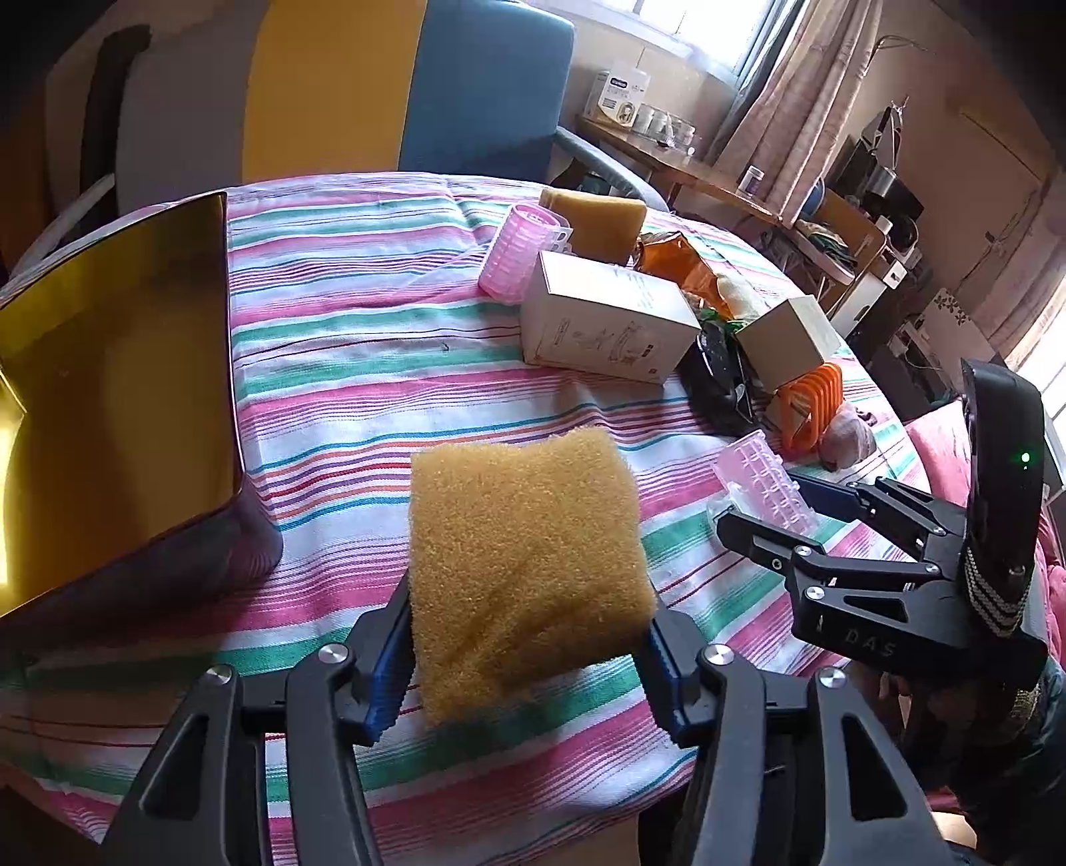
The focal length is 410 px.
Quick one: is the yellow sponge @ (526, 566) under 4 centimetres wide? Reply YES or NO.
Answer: NO
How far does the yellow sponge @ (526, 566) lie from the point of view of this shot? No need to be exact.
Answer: 9 centimetres
